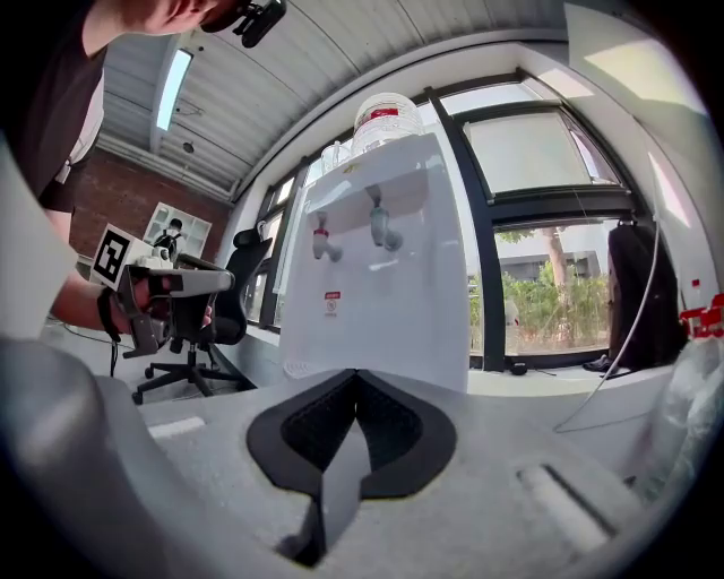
Say the depth of the surface at (501, 277). roughly 0.543 metres
I want to know how far the surface at (263, 343) is from the camera. roughly 0.879 metres
Compute the depth of the surface at (339, 240) in camera coordinates. roughly 0.308 metres
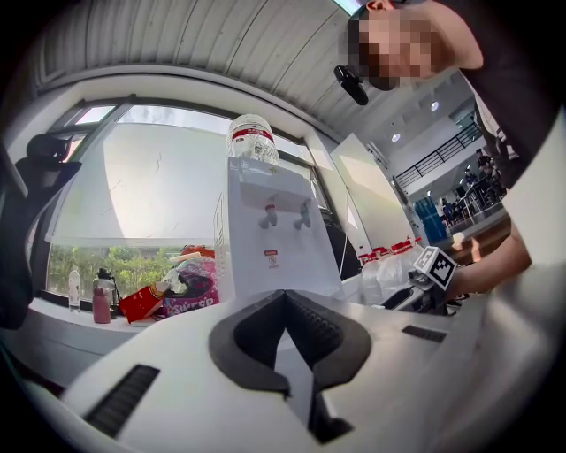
Say the depth of the surface at (362, 202). roughly 1.262 metres
I want to know how far the surface at (220, 257) is from the camera. roughly 0.340 metres
Compute the depth of the surface at (174, 270) in camera coordinates. roughly 0.479 metres
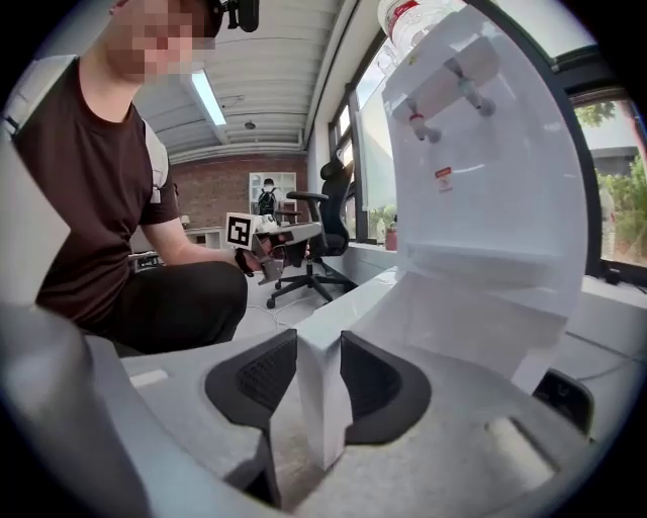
Say the depth of the surface at (295, 261). roughly 0.365 metres
I want to know how far the surface at (371, 121) is from the camera. roughly 1.263 metres
Compute the depth of the surface at (294, 174) in camera coordinates. roughly 3.130 metres
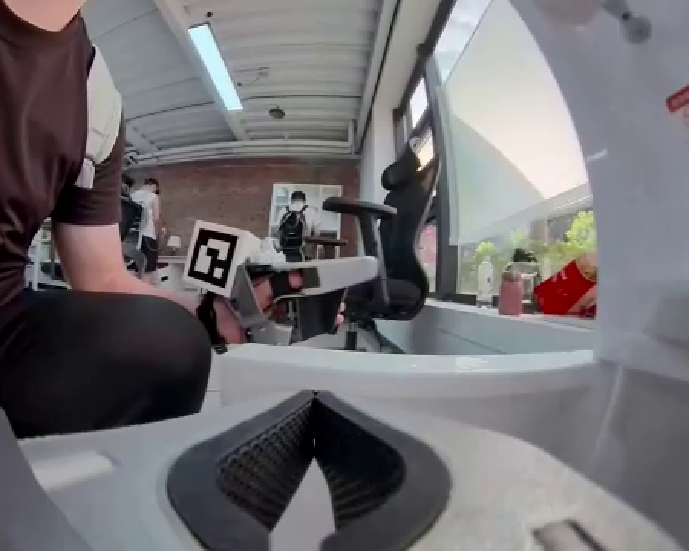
Say the depth of the surface at (336, 172). roughly 3.456 metres
I want to know how far the surface at (195, 92) is from the camera. roughly 2.177 metres
Compute the depth of the surface at (320, 303) in camera coordinates. roughly 0.265 metres
